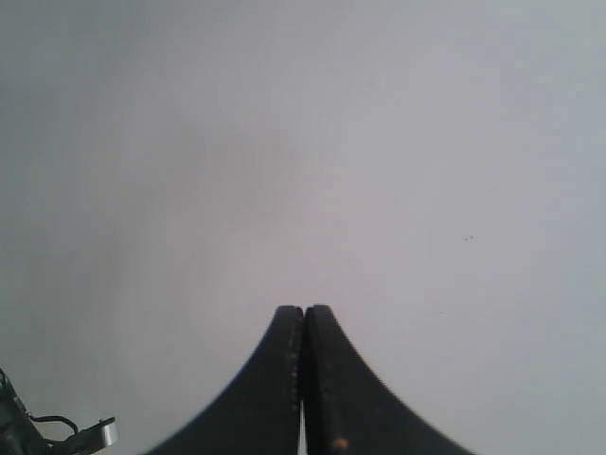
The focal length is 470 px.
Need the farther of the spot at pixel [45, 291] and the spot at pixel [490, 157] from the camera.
spot at pixel [45, 291]
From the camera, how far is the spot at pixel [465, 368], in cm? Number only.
63
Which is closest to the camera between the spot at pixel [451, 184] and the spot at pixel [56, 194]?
spot at pixel [451, 184]
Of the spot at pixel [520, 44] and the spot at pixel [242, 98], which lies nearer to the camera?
spot at pixel [520, 44]
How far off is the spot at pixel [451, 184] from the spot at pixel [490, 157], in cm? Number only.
6
